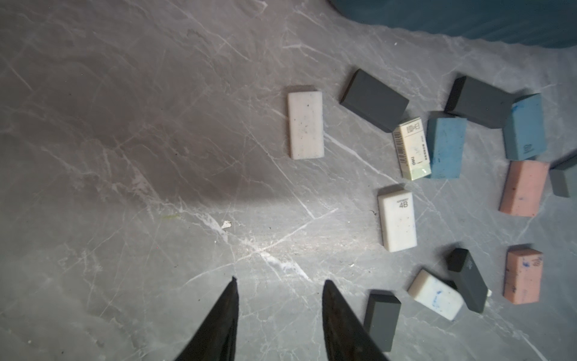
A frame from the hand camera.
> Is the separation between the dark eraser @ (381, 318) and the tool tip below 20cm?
yes
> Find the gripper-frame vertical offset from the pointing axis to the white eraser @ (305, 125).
5.4cm up
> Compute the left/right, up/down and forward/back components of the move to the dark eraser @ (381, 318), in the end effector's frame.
8.5cm right, 9.1cm down and 4.1cm forward
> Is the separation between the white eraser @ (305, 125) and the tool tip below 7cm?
no
